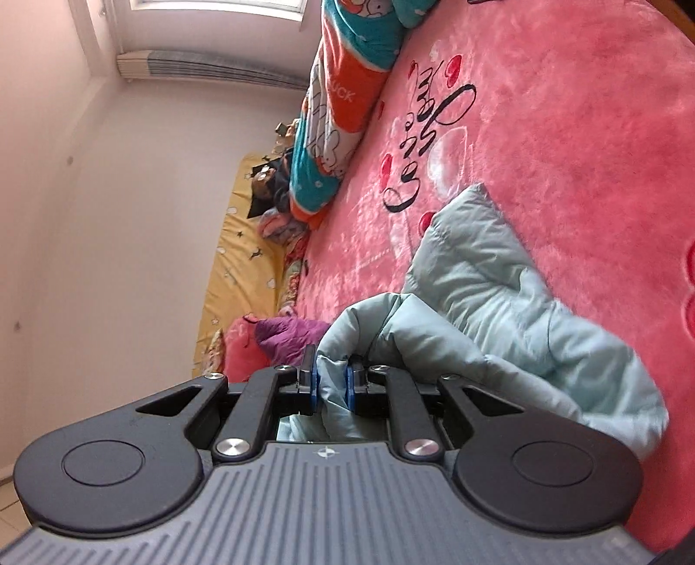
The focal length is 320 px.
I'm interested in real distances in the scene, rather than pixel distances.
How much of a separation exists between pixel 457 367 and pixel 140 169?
260.4 centimetres

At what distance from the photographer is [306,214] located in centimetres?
127.4

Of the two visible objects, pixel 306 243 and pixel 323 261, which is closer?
pixel 323 261

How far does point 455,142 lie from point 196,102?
2.732m

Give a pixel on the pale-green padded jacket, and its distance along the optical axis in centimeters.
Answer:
(491, 313), 18.0 centimeters

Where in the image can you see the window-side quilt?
(342, 87)

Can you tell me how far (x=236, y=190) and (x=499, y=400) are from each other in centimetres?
228.3

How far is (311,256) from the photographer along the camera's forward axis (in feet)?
4.709

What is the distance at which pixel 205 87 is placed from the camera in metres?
2.397

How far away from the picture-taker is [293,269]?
69.01 inches

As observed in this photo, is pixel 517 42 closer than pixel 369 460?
No

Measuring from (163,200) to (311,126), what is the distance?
60.47 inches

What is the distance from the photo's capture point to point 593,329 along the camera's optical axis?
3.92 inches

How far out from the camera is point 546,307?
135mm

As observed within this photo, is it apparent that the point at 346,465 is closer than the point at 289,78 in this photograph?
Yes

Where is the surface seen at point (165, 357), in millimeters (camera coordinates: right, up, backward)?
(-1010, -503, -1776)

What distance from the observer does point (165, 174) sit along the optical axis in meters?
2.108

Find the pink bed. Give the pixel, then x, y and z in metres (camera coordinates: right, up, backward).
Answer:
[586, 152], at (0.177, 0.085, -0.153)

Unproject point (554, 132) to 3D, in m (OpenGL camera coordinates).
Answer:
(0.177, 0.113, -0.185)

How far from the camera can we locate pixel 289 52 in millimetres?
2098
